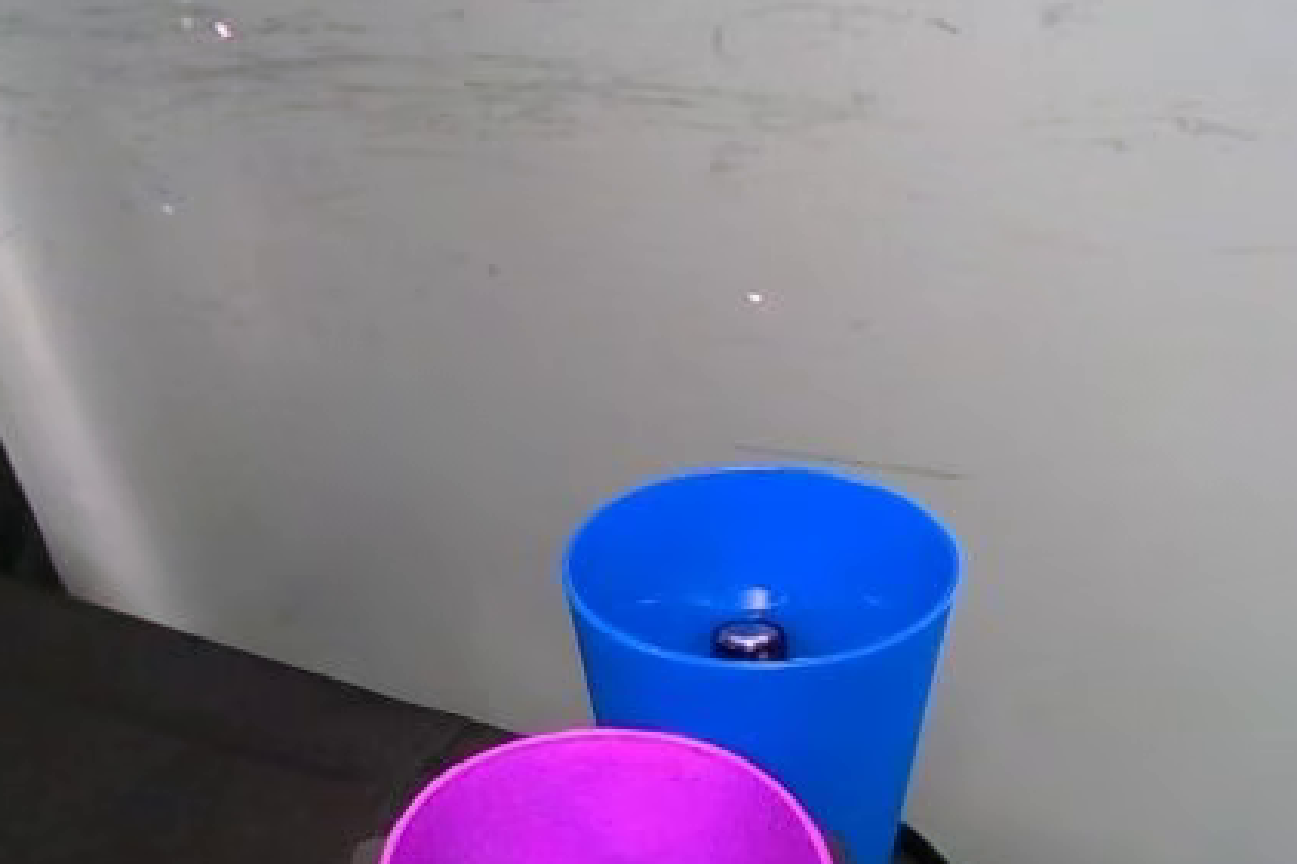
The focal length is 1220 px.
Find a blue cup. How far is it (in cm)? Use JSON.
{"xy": [816, 554], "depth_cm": 23.8}
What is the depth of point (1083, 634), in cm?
62.5
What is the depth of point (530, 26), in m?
0.600
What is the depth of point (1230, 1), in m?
0.455
